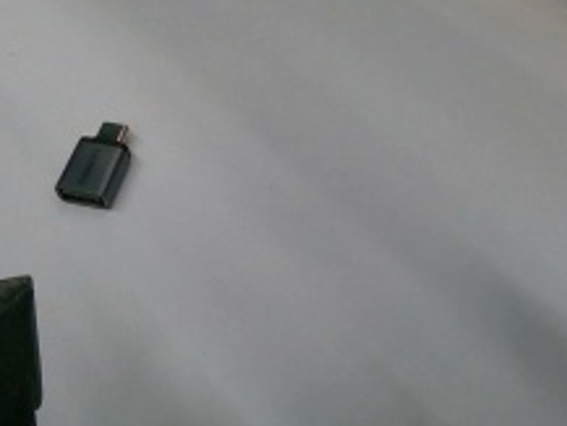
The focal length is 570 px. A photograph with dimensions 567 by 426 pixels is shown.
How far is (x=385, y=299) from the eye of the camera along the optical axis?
0.460 ft

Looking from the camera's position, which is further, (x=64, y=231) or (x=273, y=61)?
(x=273, y=61)

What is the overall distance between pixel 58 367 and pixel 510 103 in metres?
0.148

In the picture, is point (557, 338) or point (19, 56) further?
point (19, 56)

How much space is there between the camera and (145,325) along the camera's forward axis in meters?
0.135

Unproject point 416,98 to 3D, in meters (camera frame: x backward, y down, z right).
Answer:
(-0.178, -0.035, 0.041)

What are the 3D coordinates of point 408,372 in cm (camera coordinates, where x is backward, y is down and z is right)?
(-13.0, 3.7, 2.9)

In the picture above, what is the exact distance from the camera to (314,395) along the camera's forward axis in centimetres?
12.6

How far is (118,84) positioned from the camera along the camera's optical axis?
17.9cm

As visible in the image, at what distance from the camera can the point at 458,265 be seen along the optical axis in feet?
0.479

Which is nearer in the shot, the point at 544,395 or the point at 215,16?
the point at 544,395

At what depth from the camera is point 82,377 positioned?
0.127 m

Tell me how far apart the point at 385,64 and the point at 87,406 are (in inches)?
5.29

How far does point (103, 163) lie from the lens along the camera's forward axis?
153mm

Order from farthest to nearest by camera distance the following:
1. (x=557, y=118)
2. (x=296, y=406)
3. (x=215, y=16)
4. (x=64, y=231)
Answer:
(x=215, y=16), (x=557, y=118), (x=64, y=231), (x=296, y=406)

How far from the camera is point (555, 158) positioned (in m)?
0.166

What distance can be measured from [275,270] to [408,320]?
1.37 inches

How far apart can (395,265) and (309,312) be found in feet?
0.085

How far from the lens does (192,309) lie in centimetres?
13.7

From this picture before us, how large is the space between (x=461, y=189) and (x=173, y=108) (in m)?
0.087

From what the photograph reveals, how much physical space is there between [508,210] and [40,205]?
0.127 m

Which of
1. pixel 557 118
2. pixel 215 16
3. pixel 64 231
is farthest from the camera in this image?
pixel 215 16

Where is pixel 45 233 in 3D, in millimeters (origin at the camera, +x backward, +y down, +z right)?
(-148, 6, -63)
